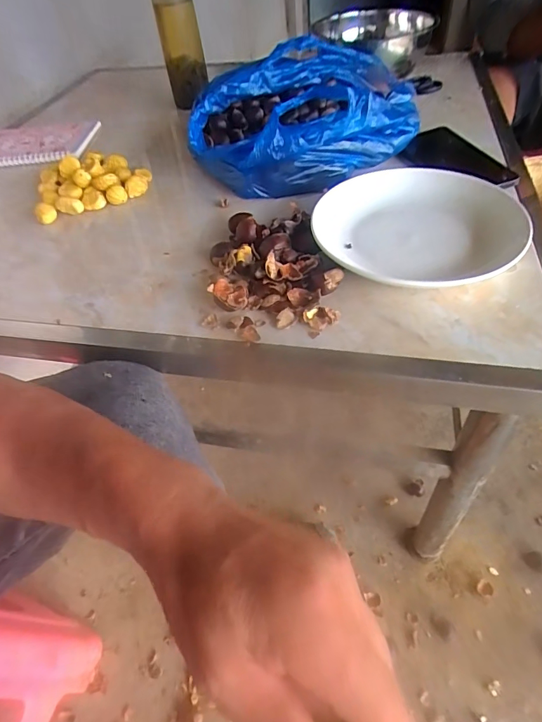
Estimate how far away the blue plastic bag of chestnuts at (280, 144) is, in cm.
55.3
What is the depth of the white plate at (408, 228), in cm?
40.8
